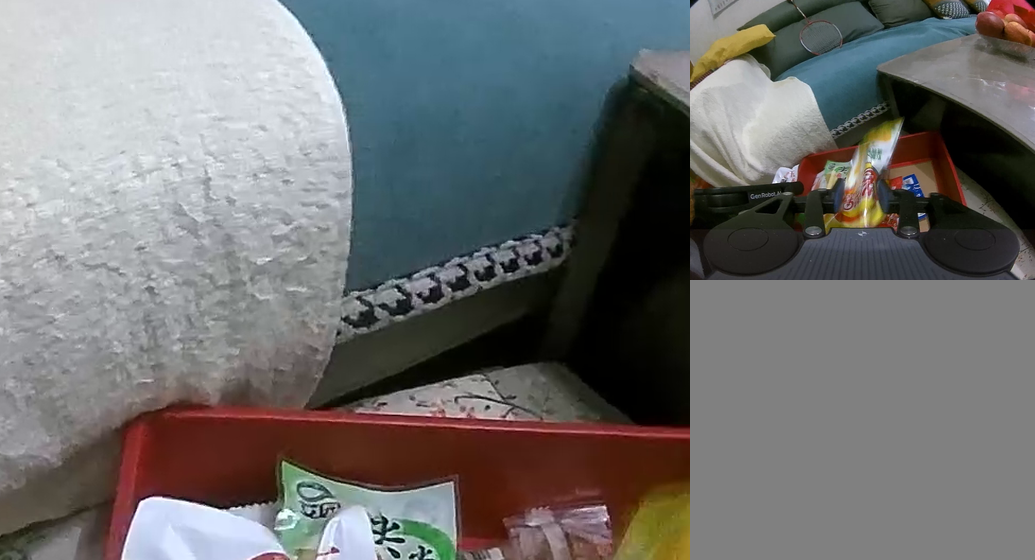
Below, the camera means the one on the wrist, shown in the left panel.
[request] Distance of the teal sofa cushion at x=467, y=3 from the lens? No need to be exact.
[reply] 0.32 m.
[request] depth from camera for the spot at x=636, y=335
No need to be exact.
[reply] 0.39 m.
[request] How far is the spot at x=104, y=137 from where the picture was taken? No need to be exact.
[reply] 0.22 m.
